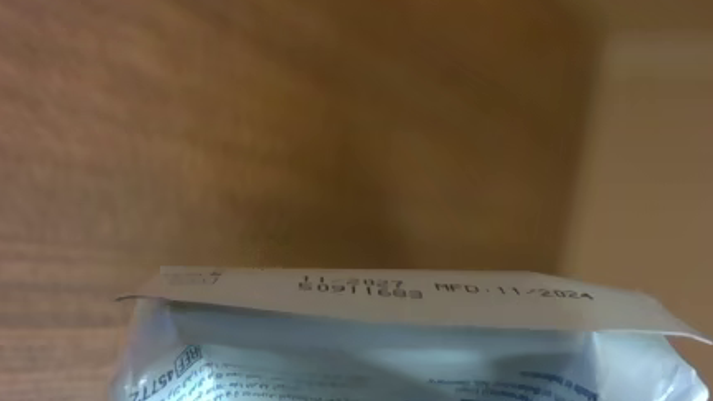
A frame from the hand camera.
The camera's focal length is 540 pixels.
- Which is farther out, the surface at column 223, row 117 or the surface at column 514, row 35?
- The surface at column 514, row 35.
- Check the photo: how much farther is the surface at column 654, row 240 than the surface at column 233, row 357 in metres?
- Around 0.39m.
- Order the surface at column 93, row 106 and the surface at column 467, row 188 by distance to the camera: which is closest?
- The surface at column 93, row 106.
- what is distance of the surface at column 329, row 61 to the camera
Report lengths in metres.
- Around 0.27m.
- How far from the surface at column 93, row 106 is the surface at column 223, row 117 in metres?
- Around 0.05m.
